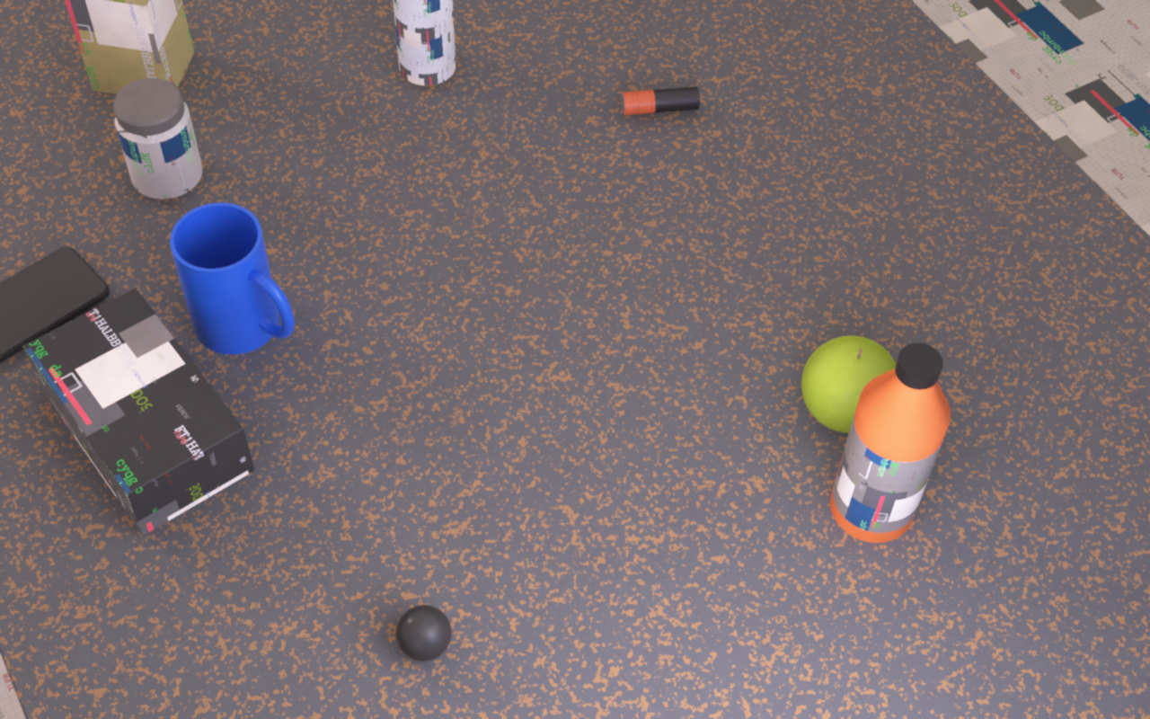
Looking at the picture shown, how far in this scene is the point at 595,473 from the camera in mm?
1238

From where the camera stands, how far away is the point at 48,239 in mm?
1365

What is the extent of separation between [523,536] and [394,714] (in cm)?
16.9

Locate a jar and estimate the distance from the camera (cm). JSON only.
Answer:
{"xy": [157, 138], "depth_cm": 133.2}

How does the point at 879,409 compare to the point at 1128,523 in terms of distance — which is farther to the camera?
the point at 1128,523

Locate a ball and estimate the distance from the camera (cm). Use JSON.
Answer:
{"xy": [423, 633], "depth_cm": 111.2}

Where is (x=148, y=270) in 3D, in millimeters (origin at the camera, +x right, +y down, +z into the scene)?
(-361, -76, 1347)

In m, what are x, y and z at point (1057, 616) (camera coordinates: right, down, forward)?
(0.355, 0.190, 1.173)

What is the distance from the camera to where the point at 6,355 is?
1285 mm

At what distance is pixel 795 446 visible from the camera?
1257 mm

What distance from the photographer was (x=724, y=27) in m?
1.542

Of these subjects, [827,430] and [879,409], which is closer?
[879,409]

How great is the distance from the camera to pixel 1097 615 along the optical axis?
1.175 metres

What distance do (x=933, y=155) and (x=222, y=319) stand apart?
65.2 cm

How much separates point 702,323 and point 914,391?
28.1 cm

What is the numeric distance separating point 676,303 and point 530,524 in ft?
0.808

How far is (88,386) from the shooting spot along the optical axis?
3.947ft

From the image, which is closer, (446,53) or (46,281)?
(46,281)

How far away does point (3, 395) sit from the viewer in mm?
1268
